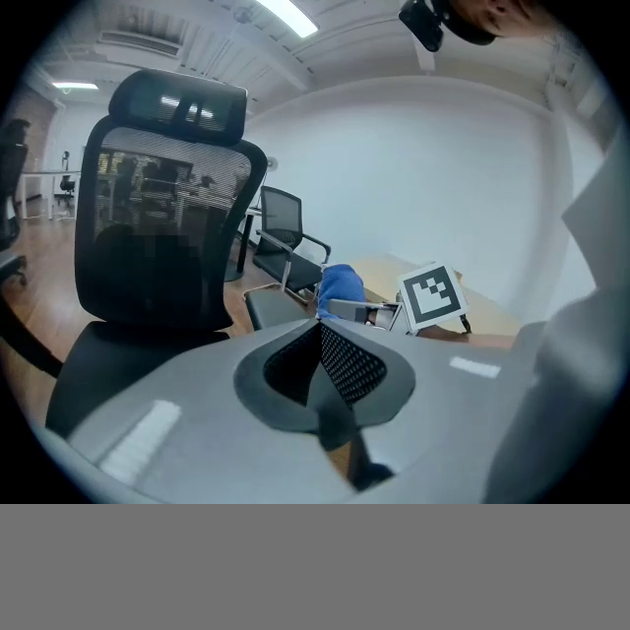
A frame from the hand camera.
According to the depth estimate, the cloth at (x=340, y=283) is 9.7 in from the camera.
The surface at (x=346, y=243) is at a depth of 58.1 in.
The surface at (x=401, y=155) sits 44.5 in from the camera.
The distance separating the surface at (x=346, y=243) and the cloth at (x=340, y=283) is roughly 49.7 in.
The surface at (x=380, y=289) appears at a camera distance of 14.0 in.
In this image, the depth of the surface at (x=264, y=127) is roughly 95.1 in.
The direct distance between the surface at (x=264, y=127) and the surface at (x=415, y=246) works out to 130.6 in.
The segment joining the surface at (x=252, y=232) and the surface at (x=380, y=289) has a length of 102.6 in.
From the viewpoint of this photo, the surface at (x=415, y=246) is 43.4 in away.
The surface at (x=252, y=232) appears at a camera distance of 101.4 in.
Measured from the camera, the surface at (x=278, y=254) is 49.1 in away.
